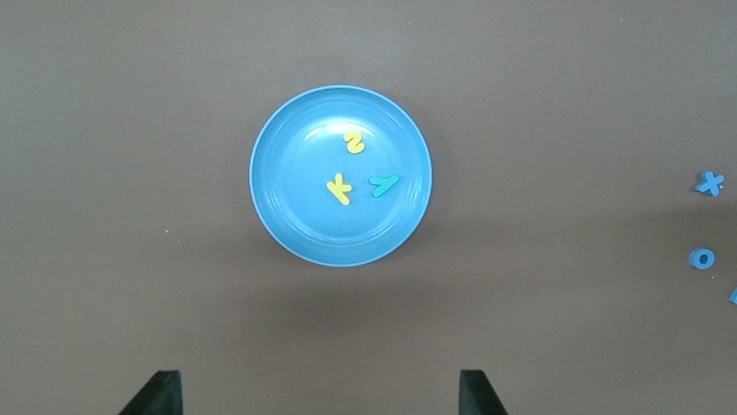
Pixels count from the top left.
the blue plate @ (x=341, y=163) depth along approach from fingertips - 369 mm.
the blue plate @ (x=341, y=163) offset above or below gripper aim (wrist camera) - Up 73 mm.
